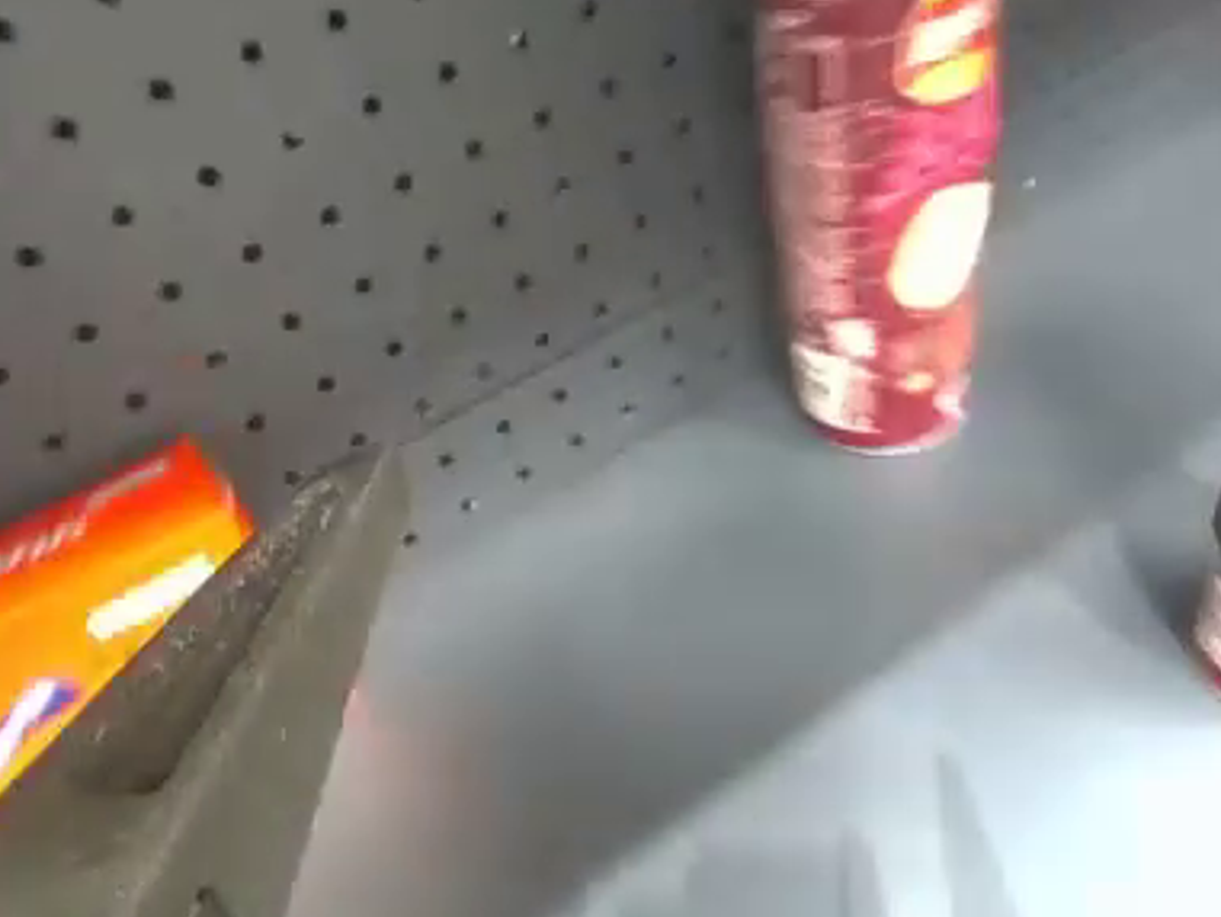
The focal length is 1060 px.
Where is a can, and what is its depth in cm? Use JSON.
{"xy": [879, 24], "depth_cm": 29.2}
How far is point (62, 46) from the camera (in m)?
0.25
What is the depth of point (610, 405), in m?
0.42
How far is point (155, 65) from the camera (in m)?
0.26
